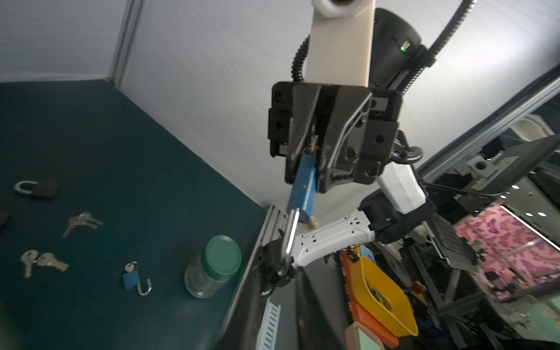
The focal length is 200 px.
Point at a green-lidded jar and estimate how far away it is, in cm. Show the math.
Location: (214, 265)
Edge pixels: (190, 292), (235, 242)
Size in the image = sqrt((235 - 190)**2 + (292 - 242)**2) = 67 px
True size ~ 13.7 cm
Distance = focal length * true size / size in the image = 200 * 13.7 / 67 = 40.9 cm
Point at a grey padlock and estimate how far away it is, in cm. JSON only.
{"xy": [45, 190], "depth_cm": 37.0}
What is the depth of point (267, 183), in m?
0.768
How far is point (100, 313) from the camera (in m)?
0.320
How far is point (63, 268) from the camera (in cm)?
32.5
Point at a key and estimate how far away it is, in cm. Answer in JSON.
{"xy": [45, 260], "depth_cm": 31.8}
